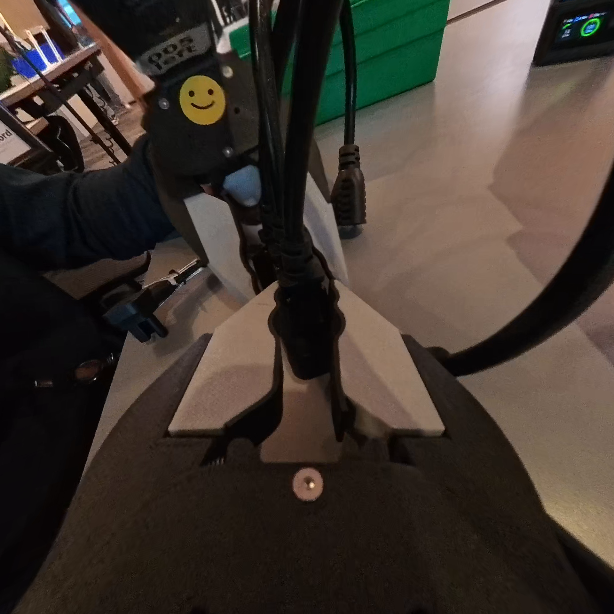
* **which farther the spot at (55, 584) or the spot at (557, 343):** the spot at (557, 343)
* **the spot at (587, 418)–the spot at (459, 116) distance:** 31.8 cm
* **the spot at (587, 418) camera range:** 12.4 cm
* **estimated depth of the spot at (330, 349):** 14.5 cm
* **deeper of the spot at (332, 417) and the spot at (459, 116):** the spot at (459, 116)
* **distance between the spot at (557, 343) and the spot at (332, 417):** 13.5 cm
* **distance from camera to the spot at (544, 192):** 20.2 cm
